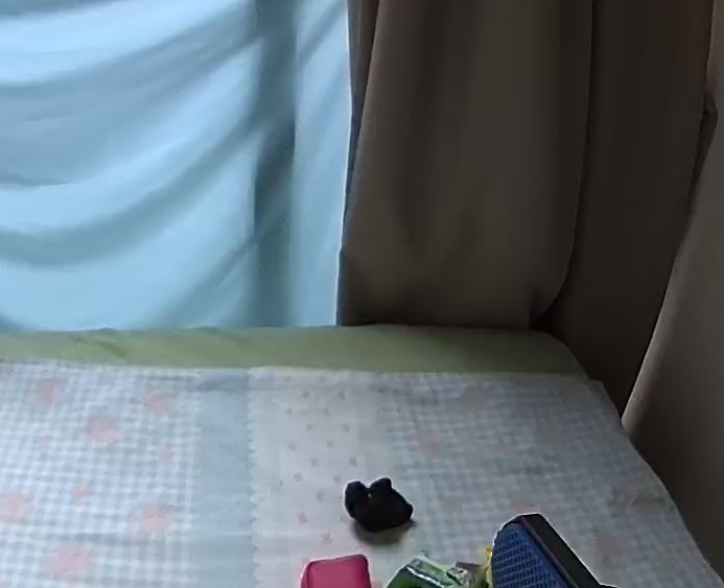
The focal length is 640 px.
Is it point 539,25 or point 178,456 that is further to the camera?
point 539,25

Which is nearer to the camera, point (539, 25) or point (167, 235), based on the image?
point (539, 25)

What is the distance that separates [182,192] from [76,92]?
26.3cm

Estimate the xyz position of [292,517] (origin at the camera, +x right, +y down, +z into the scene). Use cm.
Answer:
(-7.3, 25.1, 69.3)

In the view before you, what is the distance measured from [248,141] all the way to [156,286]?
0.335 m

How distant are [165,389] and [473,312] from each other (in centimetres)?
52.1

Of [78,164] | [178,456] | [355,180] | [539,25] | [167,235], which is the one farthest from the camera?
[167,235]

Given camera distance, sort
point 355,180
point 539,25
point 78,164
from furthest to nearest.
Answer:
point 78,164, point 355,180, point 539,25

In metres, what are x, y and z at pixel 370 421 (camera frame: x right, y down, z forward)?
(0.013, 0.168, 0.847)

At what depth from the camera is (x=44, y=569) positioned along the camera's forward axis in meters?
0.574

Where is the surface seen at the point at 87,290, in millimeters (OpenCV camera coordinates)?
(-526, -10, 1162)

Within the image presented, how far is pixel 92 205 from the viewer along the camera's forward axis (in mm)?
1086

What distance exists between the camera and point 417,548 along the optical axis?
0.674 m

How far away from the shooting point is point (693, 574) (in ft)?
2.121

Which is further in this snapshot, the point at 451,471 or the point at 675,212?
the point at 675,212

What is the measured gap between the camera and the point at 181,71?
101.0 centimetres

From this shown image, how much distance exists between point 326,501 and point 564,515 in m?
0.294

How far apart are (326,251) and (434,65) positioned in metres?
0.447

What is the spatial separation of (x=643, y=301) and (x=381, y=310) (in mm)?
465

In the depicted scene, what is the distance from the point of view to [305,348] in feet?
3.212

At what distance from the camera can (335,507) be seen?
715 millimetres

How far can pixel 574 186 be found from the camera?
3.231ft

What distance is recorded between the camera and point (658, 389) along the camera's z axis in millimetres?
1059
